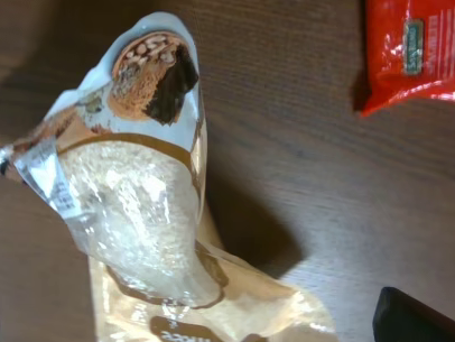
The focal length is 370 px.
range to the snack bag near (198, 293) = 16.1 centimetres
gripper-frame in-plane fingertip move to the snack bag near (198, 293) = Right by 0.4 centimetres / down by 4.4 centimetres
